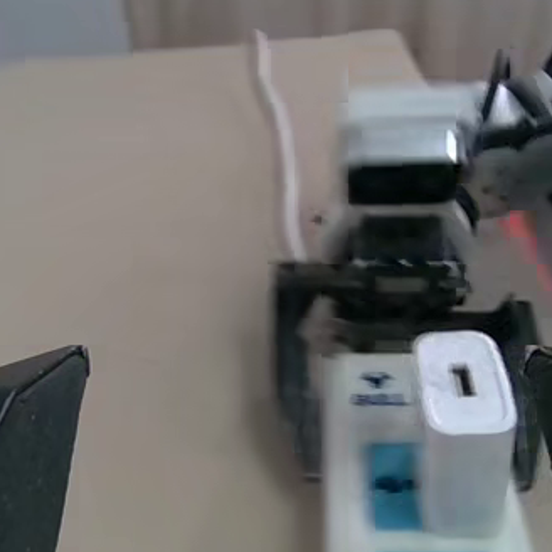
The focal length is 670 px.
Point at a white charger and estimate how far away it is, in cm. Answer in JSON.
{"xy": [467, 409], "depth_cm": 18.1}
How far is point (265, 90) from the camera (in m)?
0.580
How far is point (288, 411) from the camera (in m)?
0.263
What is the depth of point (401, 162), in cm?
23.6
